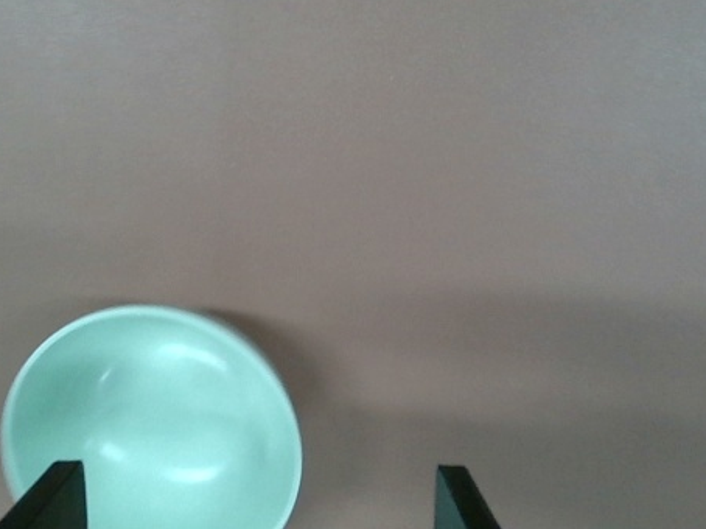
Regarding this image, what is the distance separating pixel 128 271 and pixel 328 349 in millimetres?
110

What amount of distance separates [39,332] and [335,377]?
158 mm

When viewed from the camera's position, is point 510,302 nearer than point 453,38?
No

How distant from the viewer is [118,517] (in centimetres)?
29.4

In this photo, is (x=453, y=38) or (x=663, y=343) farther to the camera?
(x=663, y=343)

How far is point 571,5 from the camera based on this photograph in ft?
0.92

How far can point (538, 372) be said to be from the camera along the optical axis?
1.023 feet

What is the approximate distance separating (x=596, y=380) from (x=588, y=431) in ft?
0.09

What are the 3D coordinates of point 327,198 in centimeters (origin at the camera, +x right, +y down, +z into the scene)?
(-1.3, -3.2, 29.4)

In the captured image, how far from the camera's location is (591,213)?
297 millimetres

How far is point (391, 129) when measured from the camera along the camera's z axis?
0.946 feet

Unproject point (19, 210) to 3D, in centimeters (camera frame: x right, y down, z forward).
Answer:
(-17.0, -2.7, 29.3)

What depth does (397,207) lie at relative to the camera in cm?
29.5

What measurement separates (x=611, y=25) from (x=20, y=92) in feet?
0.93

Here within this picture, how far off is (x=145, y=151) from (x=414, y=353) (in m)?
0.17

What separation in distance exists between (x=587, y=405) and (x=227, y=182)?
0.21 m

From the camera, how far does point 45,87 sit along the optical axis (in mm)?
282

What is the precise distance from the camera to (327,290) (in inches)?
11.92

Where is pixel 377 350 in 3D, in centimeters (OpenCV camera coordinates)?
(1.2, 4.4, 30.9)

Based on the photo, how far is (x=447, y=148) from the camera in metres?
0.29
